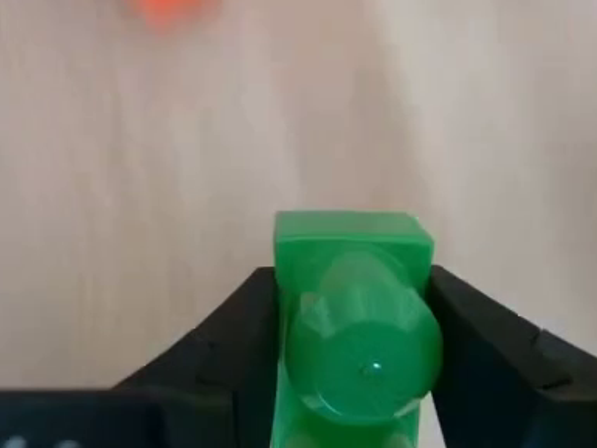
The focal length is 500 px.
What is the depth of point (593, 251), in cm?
20.7
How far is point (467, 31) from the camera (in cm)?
21.1
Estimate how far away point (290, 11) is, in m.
0.204
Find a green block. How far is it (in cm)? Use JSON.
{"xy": [355, 324], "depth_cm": 7.7}
